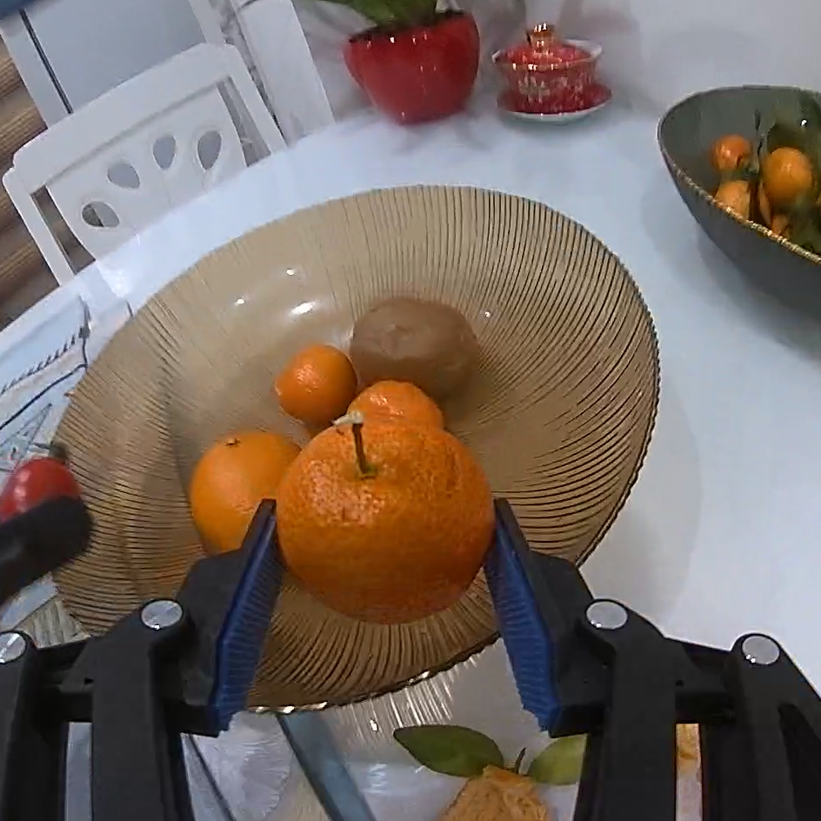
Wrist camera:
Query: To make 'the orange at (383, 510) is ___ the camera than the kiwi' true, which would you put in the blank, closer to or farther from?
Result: Closer to.
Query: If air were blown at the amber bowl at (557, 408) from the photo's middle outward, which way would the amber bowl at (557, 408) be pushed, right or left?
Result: Right.
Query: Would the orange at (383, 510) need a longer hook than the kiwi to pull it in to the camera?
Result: No.
